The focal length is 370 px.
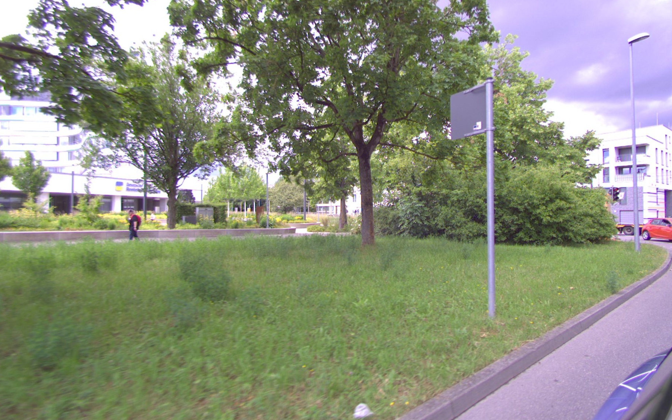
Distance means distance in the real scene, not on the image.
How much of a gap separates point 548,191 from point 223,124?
13.0 m

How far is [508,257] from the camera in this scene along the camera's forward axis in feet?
31.4

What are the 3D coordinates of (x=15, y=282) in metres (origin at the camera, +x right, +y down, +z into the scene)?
(-5.30, 1.16, 6.11)

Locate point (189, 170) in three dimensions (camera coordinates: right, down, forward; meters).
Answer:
(-8.58, -2.22, 21.47)

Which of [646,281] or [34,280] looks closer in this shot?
[34,280]

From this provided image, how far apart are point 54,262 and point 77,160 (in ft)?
43.1

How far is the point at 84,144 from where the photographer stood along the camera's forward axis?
19766 mm

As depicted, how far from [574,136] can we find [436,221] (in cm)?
1186

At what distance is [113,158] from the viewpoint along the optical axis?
1963 centimetres

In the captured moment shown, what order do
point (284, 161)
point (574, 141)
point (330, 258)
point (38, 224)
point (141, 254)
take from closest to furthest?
point (330, 258), point (141, 254), point (284, 161), point (38, 224), point (574, 141)

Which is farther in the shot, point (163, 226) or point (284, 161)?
point (163, 226)

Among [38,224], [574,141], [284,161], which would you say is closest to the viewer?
[284,161]

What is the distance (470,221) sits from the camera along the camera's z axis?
16.7 meters

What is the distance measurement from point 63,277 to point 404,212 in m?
14.7

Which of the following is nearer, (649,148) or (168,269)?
(168,269)

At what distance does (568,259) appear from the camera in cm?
955

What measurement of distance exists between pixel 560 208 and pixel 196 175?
18161mm

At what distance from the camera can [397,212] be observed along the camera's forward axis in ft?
65.4

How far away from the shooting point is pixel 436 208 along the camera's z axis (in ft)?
61.1

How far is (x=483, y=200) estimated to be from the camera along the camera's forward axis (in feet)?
52.5

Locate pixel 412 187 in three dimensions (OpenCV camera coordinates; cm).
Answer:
(414, -115, 1968)

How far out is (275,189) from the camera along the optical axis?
56871mm

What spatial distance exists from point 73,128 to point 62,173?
51819 millimetres
